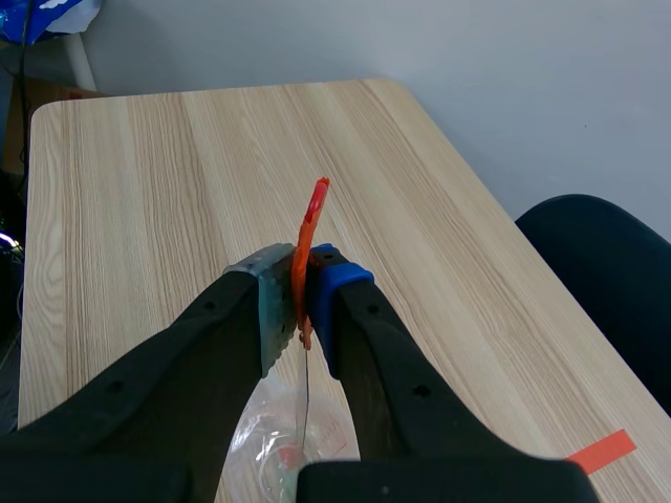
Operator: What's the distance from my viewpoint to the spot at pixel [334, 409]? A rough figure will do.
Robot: approx. 0.39 meters
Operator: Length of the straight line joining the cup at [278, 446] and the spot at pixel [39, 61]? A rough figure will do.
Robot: approx. 0.93 meters
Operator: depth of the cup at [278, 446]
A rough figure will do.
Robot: approx. 0.36 meters
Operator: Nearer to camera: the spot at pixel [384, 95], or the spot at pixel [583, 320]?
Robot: the spot at pixel [583, 320]
